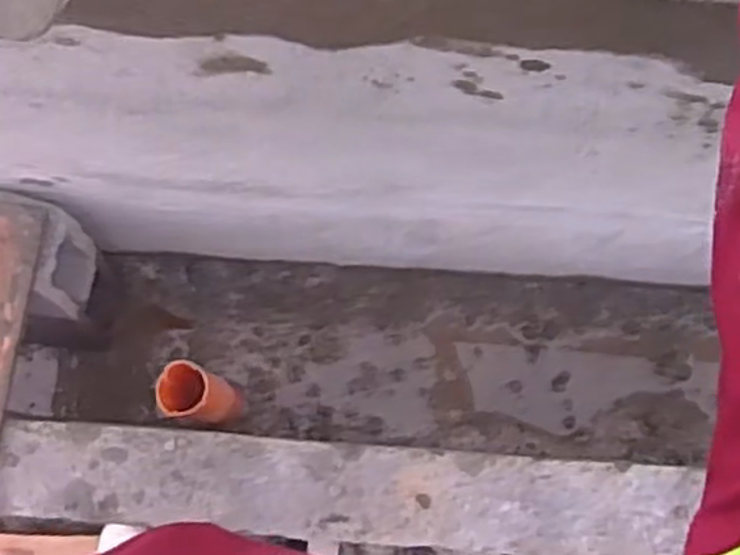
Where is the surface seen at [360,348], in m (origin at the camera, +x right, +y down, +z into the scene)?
(-0.014, 0.094, 1.143)

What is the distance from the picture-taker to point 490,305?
1.156m

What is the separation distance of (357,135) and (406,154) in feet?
0.171

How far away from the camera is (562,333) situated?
1142 millimetres

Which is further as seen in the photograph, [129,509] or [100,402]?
[100,402]

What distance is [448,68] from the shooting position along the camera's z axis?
581mm

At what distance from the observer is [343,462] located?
836mm

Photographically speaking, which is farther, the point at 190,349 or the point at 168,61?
the point at 190,349

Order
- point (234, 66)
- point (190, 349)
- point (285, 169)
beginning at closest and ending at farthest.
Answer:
point (234, 66)
point (285, 169)
point (190, 349)

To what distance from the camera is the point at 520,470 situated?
83.3cm

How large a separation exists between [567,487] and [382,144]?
38.1 cm

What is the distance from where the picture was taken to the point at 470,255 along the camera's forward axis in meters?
1.042

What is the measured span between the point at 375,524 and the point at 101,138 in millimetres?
441

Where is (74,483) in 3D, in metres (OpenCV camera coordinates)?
(-0.288, 0.200, 0.829)

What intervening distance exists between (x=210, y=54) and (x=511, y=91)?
0.695ft

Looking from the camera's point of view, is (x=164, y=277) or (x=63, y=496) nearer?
(x=63, y=496)

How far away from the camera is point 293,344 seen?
1139mm

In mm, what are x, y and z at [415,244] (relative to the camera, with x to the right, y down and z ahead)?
(54, -40, 1040)

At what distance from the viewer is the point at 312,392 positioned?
112.5cm

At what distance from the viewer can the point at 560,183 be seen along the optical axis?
0.796 m

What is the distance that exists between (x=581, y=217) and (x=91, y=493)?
56.9 cm

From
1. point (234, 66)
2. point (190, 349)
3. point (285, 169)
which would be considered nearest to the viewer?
point (234, 66)

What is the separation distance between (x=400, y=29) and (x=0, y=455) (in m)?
0.582
